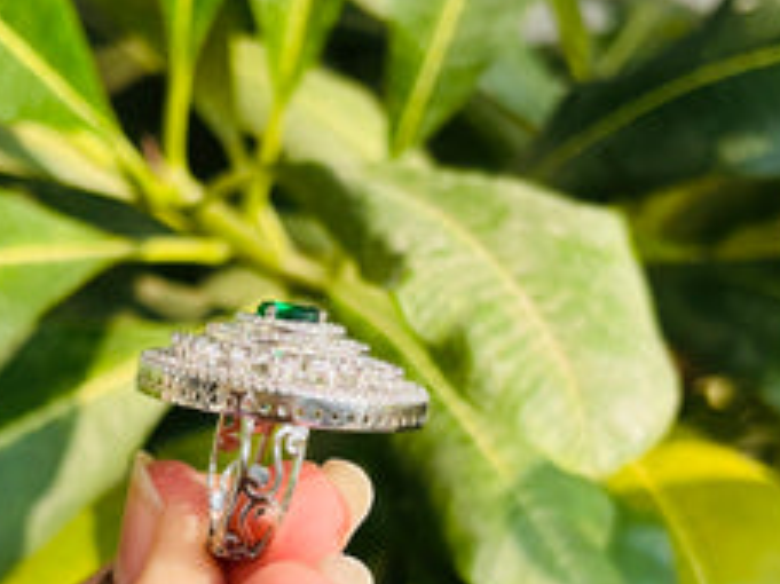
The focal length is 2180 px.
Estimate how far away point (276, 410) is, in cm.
20.8
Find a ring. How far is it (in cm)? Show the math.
Position in the image: (273, 407)
Opposite edges: (207, 479), (359, 341)
Span in the image = √((359 − 207)² + (479 − 341)²) = 205 px
Physical span ≈ 2.0 cm
Depth = focal length × physical span / span in the image = 2180 × 2.0 / 205 = 21.3 cm
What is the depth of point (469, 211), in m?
0.299
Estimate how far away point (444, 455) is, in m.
0.301
